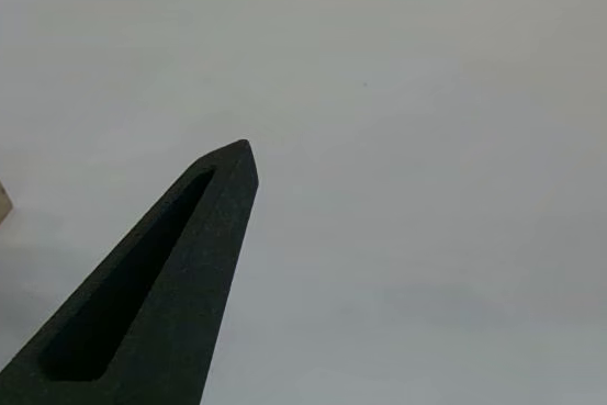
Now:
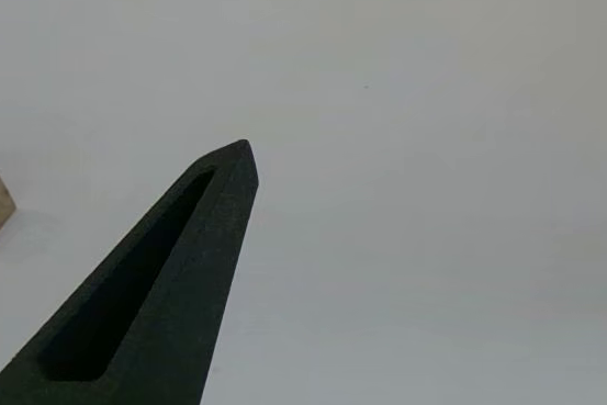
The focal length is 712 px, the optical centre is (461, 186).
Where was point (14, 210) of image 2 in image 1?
[11, 208]
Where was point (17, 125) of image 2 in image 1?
[14, 124]
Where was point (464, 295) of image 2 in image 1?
[464, 295]
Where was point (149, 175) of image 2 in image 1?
[147, 173]
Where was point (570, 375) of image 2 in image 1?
[570, 376]
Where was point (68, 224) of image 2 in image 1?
[66, 223]
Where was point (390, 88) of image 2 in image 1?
[389, 86]
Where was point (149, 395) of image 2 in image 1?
on the gripper
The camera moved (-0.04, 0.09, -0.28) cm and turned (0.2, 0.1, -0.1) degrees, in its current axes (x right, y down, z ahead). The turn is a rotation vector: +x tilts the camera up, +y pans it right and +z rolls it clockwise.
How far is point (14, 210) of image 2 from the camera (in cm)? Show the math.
In image 1: (11, 208)
Lens distortion: small
With the camera's turn undone = (11, 208) rotated by (-0.2, -0.1, 0.1) degrees = (9, 210)
Shift in x = 9 - 14 = -5 px, too small to triangulate
Depth ≈ 42.5 cm
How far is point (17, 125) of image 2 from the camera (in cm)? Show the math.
In image 1: (14, 124)
Lens distortion: small
With the camera's turn undone = (14, 124) rotated by (-0.2, -0.1, 0.1) degrees = (13, 126)
Shift in x = 13 - 17 = -4 px, too small to triangulate
Depth ≈ 49.4 cm
